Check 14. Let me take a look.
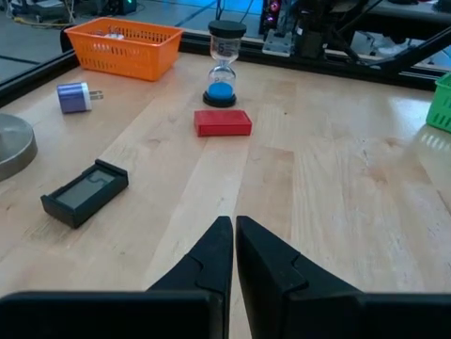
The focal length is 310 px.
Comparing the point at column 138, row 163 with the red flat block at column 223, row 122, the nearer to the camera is the point at column 138, row 163.
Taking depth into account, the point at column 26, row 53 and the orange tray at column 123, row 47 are 2.876 m apart.
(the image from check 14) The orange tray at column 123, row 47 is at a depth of 0.420 m.
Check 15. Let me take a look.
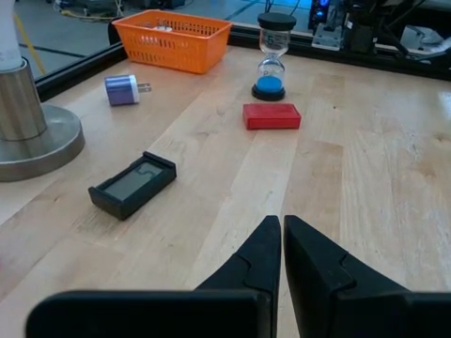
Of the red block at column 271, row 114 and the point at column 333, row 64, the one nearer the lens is the red block at column 271, row 114.
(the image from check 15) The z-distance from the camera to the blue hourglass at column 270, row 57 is 0.381 m.
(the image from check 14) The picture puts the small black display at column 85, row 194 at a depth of 0.231 m.
